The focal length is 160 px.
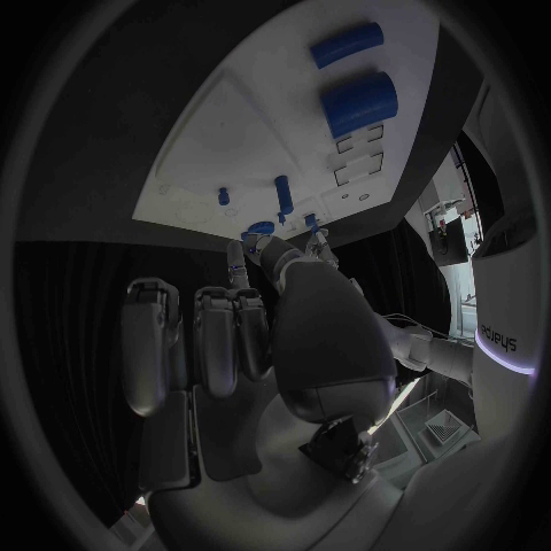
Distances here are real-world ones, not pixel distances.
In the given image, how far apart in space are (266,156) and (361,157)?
11.5 centimetres

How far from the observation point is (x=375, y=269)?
1.202 m

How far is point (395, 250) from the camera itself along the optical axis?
3.674 feet

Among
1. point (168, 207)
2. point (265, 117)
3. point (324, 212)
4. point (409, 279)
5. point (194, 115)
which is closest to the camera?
point (194, 115)

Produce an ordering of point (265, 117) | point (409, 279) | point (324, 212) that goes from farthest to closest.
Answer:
point (409, 279) > point (324, 212) > point (265, 117)

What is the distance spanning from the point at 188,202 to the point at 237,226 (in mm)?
125

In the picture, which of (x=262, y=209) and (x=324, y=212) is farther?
(x=324, y=212)

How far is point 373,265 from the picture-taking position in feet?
3.940

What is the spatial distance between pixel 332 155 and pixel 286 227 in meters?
0.205

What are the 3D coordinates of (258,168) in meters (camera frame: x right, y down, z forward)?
(-0.013, -0.094, 0.155)

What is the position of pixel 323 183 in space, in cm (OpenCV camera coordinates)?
(8.2, -11.7, 22.2)

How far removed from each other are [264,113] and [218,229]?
22.0cm

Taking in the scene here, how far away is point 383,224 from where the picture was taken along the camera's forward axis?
1.708ft

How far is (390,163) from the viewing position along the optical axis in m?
0.179

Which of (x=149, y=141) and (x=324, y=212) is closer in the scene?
(x=149, y=141)

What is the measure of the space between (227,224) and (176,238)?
0.117m

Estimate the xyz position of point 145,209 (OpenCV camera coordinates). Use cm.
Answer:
(-17.8, -7.4, 16.9)

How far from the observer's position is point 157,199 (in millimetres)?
162

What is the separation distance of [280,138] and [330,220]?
0.283 meters

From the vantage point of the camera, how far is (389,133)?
126mm

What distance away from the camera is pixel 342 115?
87 millimetres

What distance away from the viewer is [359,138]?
127 mm

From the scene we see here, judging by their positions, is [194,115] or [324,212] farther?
[324,212]
